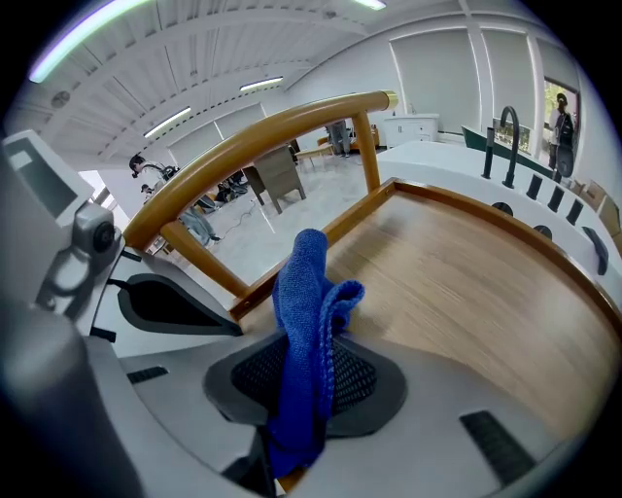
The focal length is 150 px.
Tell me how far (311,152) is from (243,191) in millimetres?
2094

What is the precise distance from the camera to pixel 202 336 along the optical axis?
3.08 inches

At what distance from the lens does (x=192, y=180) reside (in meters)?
0.087

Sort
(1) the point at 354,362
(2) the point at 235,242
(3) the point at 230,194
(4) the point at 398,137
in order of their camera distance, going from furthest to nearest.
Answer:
(3) the point at 230,194 > (4) the point at 398,137 > (2) the point at 235,242 > (1) the point at 354,362

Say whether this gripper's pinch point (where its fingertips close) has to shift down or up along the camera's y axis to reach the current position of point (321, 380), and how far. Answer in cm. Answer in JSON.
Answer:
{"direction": "down", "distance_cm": 2.5}

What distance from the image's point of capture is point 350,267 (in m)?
0.141

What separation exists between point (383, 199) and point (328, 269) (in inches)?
5.13

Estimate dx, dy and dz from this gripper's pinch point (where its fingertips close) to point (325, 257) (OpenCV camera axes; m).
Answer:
(0.020, -0.053, 0.010)

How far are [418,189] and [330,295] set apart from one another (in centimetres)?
18.6

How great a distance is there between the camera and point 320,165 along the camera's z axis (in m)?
3.060

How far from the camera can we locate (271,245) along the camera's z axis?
142.1 centimetres

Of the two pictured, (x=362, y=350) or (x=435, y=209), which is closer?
(x=362, y=350)

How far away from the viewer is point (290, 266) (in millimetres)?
109

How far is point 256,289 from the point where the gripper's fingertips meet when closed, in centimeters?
6.9

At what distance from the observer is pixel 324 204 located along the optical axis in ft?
5.425

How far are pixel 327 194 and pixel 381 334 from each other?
197.3cm

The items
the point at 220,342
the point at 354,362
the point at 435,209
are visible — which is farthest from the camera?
the point at 435,209

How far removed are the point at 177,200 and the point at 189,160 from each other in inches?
209.22

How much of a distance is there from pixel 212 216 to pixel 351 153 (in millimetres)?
3774

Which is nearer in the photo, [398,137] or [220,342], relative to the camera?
[220,342]

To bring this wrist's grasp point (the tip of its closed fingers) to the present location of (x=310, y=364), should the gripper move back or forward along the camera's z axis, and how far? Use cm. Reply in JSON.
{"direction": "back", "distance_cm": 2.5}

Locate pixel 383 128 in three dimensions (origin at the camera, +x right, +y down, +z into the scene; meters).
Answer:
(1.654, -2.863, 2.458)

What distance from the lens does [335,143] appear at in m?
2.918

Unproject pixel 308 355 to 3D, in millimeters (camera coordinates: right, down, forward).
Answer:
(0, 61, 83)

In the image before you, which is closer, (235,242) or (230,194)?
(235,242)

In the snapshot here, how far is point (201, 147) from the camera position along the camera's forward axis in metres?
3.112

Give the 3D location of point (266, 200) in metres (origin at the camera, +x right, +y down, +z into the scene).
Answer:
(-0.740, -0.987, 2.428)
